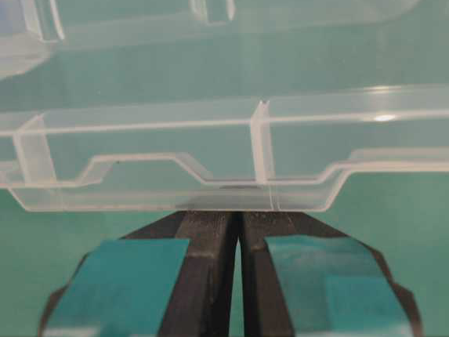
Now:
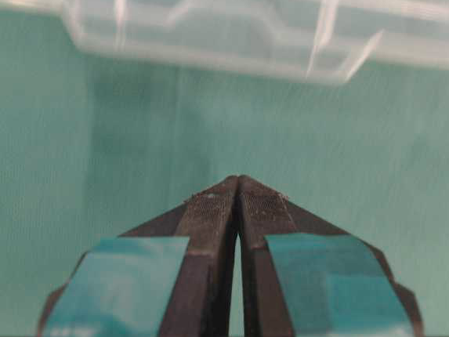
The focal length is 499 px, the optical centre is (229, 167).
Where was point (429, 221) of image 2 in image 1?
[395, 175]
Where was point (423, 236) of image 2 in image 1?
[394, 184]
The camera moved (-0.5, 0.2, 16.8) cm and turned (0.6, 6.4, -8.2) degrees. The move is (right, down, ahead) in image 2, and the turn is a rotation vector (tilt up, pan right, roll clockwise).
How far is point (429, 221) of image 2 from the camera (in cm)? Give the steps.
In image 1: (395, 175)
Lens distortion: small
With the camera's turn undone = (395, 175) rotated by (-0.6, -6.4, 8.2) degrees = (332, 199)
Parallax in x = 332 - 429 = -97 px
Pixels from centre = 332 - 229 = 103 px
Depth = (focal length * move right - pixels from centre * move ahead) / parallax = (499 * (-0.5) - 103 * 16.8) / (-97) = (-249.5 - 1730.4) / (-97) = -1979.9 / (-97) = 20.4 cm
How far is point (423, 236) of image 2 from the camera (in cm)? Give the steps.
In image 1: (394, 184)
Lens distortion: small
With the camera's turn undone = (394, 184) rotated by (-0.6, -6.4, 8.2) degrees = (330, 207)
Parallax in x = 330 - 423 = -93 px
Pixels from centre = 330 - 229 = 101 px
Depth = (focal length * move right - pixels from centre * move ahead) / parallax = (499 * (-0.5) - 101 * 16.8) / (-93) = (-249.5 - 1696.8) / (-93) = -1946.3 / (-93) = 20.9 cm
